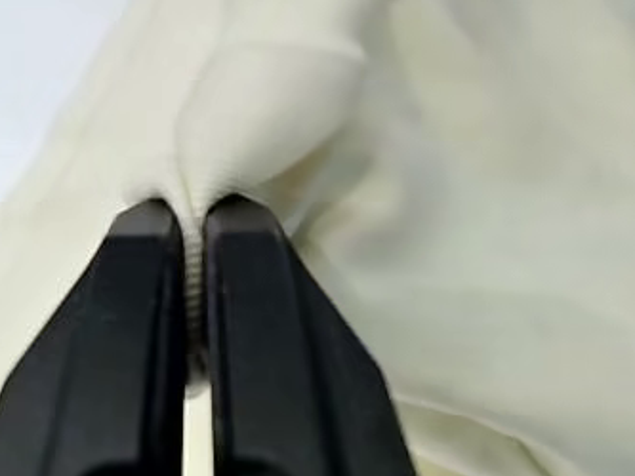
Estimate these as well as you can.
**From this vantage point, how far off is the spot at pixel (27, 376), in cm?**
The camera is 6.0 centimetres from the spot at pixel (27, 376).

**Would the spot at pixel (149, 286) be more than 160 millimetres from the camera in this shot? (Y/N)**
N

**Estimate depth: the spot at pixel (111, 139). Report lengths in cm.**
Maybe 24.5 centimetres.

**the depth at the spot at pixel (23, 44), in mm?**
Estimated at 314 millimetres.

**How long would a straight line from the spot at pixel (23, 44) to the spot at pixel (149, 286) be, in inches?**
About 12.3 inches, straight-line.

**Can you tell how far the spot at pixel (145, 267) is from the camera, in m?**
I'd say 0.069 metres.

